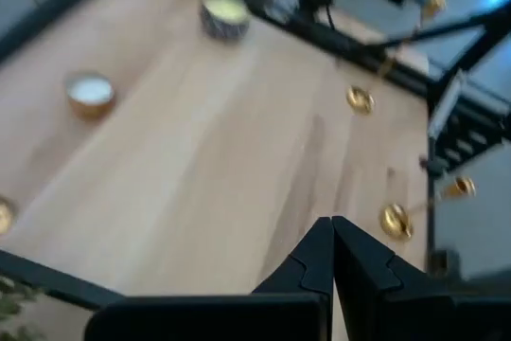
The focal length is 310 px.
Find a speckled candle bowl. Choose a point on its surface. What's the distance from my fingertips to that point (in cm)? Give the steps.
Where the fingertips would meet: at (327, 227), depth: about 11.0 cm
Speckled candle bowl: at (233, 19), depth: about 38.2 cm
Forward = object depth - fingertip depth = 38.2 - 11.0 = 27.2 cm
Right of the fingertips: about -9.3 cm
Down from the fingertips: about -21.2 cm
Distance = sqrt(forward^2 + right^2 + down^2) = sqrt(27.2^2 + (-9.3)^2 + (-21.2)^2) = 35.7 cm
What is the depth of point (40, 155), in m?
0.40
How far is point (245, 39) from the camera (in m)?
0.42
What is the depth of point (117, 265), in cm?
24.7
